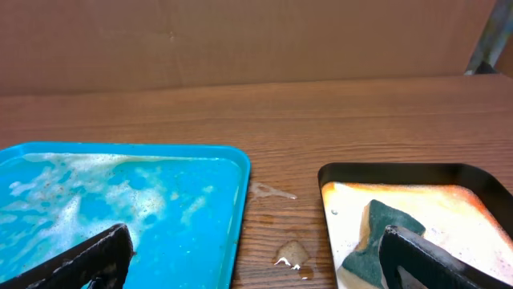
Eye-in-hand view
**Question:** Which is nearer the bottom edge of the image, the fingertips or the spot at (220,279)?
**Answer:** The spot at (220,279) is nearer the bottom of the image than the fingertips.

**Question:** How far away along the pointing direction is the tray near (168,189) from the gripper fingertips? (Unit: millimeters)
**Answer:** 215mm from the fingertips.

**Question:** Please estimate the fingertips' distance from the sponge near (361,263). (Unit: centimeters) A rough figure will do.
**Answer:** 18cm away.

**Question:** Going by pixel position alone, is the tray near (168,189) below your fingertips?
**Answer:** No.

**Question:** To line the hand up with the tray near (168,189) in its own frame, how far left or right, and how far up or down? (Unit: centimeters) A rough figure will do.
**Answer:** It's 11cm left and 13cm down.

